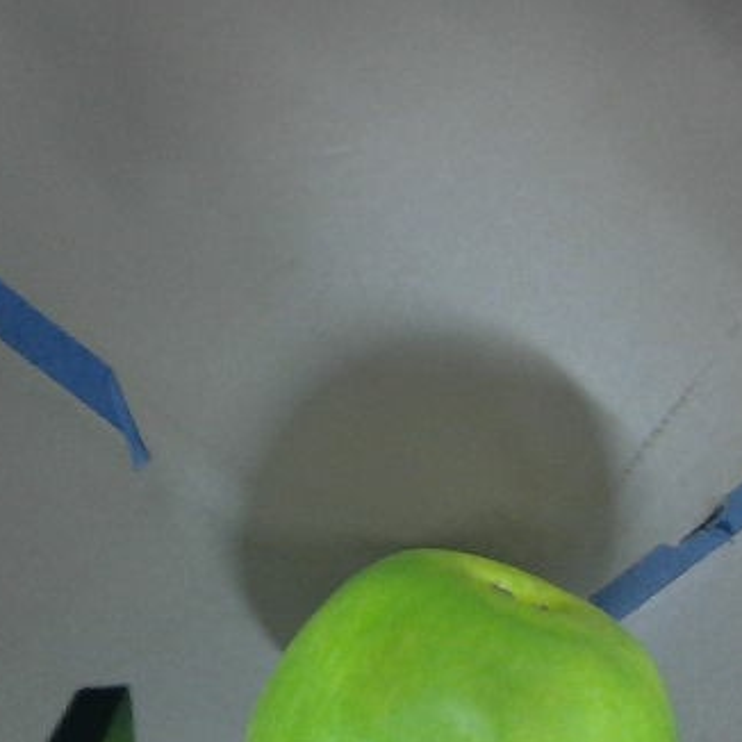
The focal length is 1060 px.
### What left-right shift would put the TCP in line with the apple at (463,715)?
right by 0.003 meters

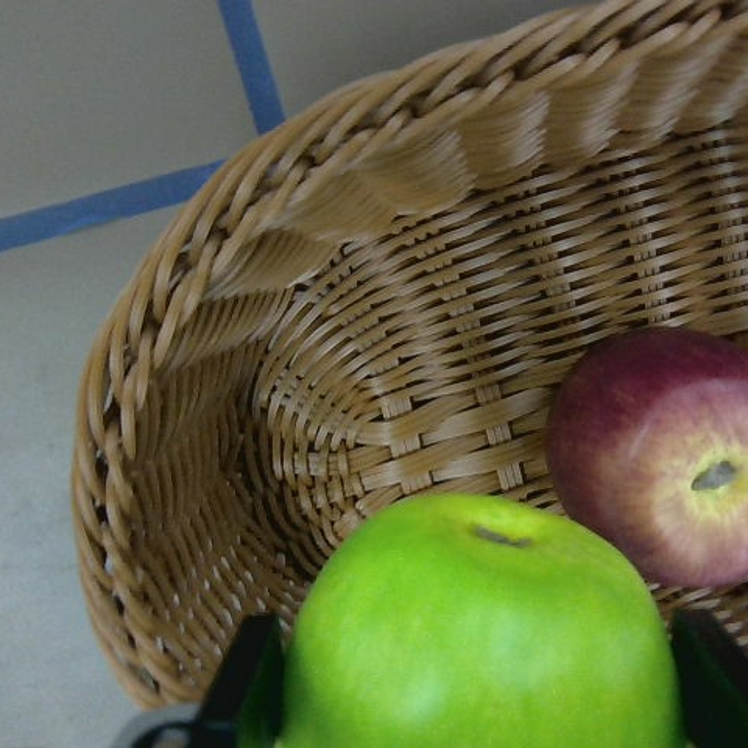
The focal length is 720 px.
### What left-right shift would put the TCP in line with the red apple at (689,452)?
right by 0.059 meters

